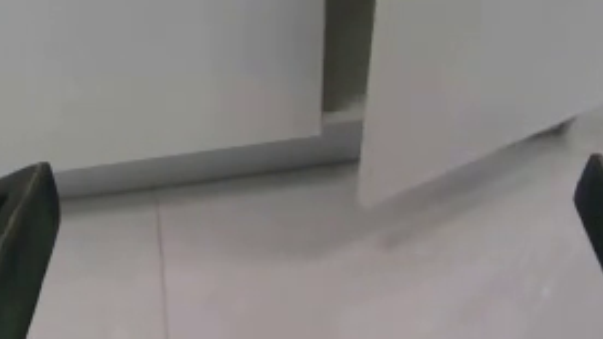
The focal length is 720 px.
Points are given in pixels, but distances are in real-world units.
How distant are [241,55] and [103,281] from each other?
1.065ft

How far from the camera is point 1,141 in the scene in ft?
2.494

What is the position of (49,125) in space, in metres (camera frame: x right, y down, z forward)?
(-0.273, -0.047, 0.758)

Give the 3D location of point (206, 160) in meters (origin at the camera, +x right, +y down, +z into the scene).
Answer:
(-0.123, -0.011, 0.910)

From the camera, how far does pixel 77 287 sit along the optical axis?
2.755 feet

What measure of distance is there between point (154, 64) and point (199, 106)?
75mm

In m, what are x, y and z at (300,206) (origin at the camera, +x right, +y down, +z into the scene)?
(-0.004, 0.049, 0.931)

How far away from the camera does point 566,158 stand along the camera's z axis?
1.007 m

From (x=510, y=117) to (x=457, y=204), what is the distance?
0.470ft

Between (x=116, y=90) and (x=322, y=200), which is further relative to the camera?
(x=322, y=200)

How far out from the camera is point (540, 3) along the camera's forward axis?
754mm

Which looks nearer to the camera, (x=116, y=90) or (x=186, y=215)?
(x=116, y=90)

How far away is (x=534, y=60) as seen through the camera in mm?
813

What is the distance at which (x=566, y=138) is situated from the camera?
1033mm

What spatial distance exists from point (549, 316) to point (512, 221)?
14.0cm

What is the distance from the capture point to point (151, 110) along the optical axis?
2.534 ft

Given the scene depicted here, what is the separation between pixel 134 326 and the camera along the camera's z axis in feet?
2.645

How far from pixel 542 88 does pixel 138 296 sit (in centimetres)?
53.5

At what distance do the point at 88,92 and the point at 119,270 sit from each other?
0.235 meters

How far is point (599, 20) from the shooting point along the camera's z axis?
0.804 meters

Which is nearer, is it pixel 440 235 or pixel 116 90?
pixel 116 90
